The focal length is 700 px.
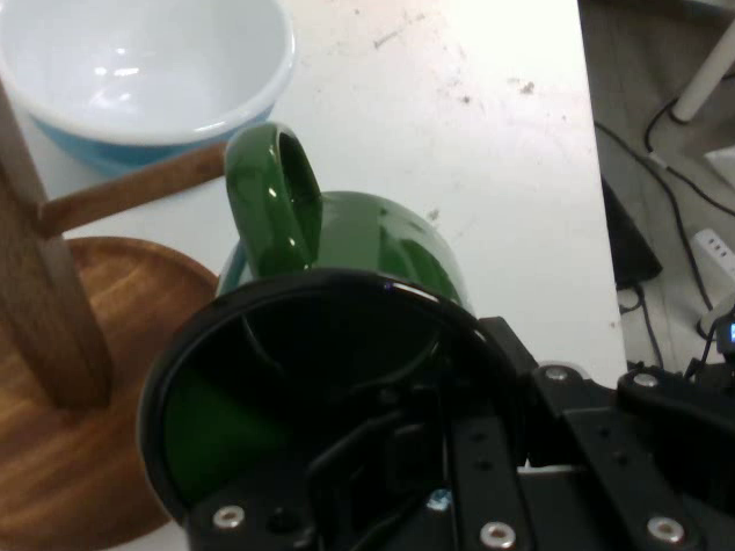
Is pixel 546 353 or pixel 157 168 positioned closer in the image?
pixel 157 168

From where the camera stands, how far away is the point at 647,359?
988 millimetres

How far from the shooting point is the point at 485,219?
1.334 feet

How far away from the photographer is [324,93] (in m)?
0.436

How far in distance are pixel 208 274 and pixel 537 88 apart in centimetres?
26.3

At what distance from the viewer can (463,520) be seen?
9.9 cm

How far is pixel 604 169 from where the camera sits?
1.162 metres

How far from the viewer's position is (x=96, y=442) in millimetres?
294

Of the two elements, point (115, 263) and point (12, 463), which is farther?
point (115, 263)

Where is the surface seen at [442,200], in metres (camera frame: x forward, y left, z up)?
(0.408, -0.044, 0.044)

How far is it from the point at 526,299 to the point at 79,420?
0.755 feet

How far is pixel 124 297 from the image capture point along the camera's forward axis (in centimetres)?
32.6

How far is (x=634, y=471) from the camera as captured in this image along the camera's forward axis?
10.7cm

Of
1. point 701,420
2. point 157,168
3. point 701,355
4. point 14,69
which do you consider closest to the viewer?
point 701,420

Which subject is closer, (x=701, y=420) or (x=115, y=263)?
(x=701, y=420)

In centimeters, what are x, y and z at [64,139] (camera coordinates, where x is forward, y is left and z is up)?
(32.0, 13.7, 6.1)

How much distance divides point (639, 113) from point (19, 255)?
4.023 ft

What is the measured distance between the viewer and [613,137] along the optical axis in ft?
3.953

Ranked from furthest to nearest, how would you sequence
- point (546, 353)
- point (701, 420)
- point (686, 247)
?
1. point (686, 247)
2. point (546, 353)
3. point (701, 420)

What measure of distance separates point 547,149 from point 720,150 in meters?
0.937

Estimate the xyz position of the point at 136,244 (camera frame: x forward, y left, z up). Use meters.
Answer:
(0.337, 0.111, 0.015)

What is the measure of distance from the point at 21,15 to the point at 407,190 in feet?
0.712

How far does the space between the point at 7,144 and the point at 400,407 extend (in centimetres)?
11.5
